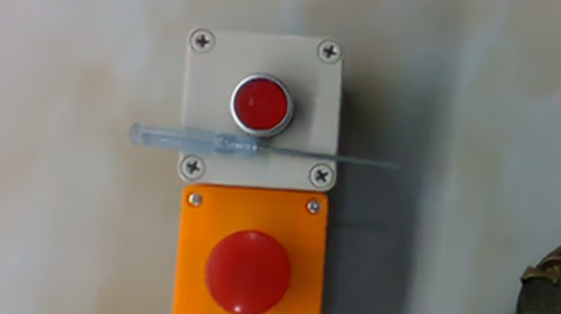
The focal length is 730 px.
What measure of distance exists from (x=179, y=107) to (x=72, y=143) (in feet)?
0.204

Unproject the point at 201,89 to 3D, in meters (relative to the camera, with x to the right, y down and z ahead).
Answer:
(-0.036, -0.031, 0.346)

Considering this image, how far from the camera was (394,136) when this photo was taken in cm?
42.5

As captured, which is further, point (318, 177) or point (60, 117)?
point (60, 117)

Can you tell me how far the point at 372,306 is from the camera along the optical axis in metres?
0.418

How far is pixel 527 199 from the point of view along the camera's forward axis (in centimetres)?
42.0

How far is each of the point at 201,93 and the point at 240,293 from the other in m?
0.094

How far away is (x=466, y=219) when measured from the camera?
420 mm

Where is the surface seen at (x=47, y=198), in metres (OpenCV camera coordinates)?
(-0.129, 0.023, 0.427)

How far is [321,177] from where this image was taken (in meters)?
0.343

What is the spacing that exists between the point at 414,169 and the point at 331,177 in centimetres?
9.6

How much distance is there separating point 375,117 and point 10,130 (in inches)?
8.07

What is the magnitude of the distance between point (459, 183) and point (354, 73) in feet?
0.294

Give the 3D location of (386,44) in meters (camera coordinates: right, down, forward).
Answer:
(0.062, -0.066, 0.428)

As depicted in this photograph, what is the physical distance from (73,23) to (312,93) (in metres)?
0.164

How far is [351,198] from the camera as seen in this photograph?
42.3 cm

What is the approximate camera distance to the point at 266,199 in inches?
14.13

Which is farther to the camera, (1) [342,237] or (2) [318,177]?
(1) [342,237]

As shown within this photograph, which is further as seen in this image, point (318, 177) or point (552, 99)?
point (552, 99)

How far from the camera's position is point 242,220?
359 mm

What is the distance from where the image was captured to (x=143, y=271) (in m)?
0.424
